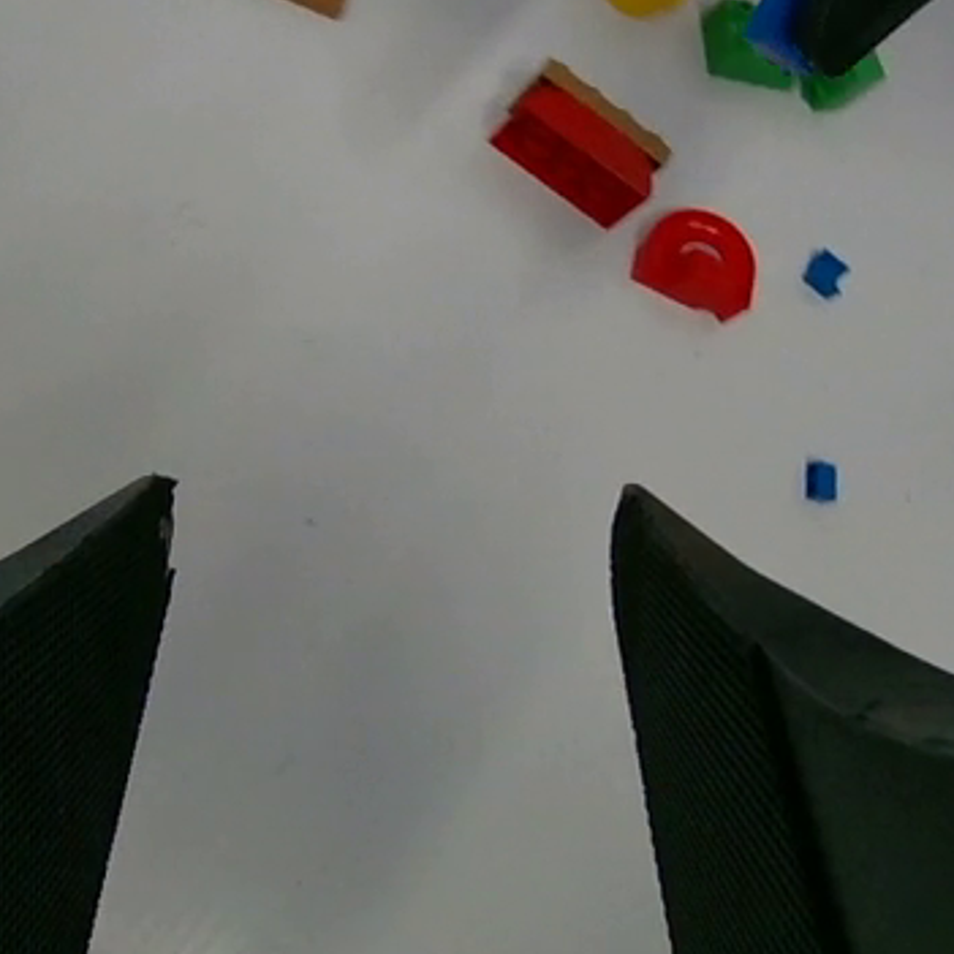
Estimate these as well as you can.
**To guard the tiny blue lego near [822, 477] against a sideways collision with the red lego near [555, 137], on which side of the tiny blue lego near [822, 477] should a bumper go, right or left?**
Left

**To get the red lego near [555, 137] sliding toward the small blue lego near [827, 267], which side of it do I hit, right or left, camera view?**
Left

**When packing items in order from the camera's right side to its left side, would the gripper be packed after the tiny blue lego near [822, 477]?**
Yes

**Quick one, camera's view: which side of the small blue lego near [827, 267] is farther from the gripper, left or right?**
Right

